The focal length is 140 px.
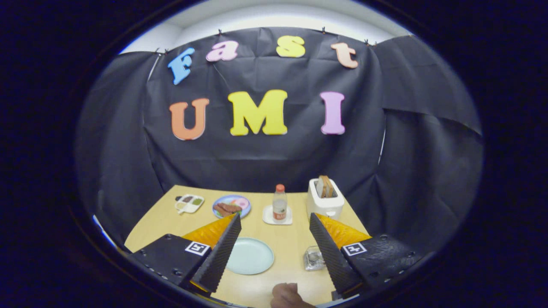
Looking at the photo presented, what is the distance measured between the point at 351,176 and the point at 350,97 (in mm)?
619

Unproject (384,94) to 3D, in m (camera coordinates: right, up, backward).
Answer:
(0.756, 0.515, -0.642)

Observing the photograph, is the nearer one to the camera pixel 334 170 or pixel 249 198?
pixel 249 198

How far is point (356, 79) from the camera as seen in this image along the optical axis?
2.192 ft

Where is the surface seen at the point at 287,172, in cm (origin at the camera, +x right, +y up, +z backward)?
(5.8, -11.0, -88.0)

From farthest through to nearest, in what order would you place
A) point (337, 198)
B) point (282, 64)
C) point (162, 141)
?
point (162, 141) > point (282, 64) > point (337, 198)

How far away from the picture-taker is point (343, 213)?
1.902 feet

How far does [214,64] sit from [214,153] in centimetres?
73.3

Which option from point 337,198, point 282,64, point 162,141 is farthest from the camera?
point 162,141

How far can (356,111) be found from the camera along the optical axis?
0.764 meters

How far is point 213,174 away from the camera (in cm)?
87.1

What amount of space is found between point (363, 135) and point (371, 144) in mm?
94

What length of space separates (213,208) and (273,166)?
46.4cm

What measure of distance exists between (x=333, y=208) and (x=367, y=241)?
17.52 inches

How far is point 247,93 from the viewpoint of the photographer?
2.433 feet

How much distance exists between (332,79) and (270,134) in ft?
1.934

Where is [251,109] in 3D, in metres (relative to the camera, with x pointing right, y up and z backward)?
(-0.161, 0.332, -0.771)

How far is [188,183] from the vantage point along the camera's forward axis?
889mm

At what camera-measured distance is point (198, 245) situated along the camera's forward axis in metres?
0.063

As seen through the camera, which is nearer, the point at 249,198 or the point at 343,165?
the point at 249,198

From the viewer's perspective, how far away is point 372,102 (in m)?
0.704

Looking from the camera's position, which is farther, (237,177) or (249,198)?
(237,177)

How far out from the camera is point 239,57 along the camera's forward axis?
2.137 ft
